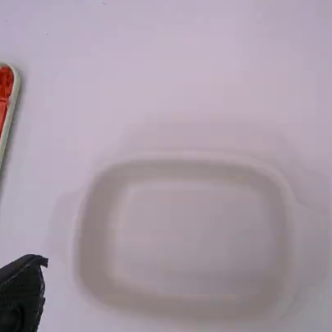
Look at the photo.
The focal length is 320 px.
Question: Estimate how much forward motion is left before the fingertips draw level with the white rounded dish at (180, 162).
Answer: 19.2 cm.

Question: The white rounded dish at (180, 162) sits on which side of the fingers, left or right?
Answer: Going by the photo, left.

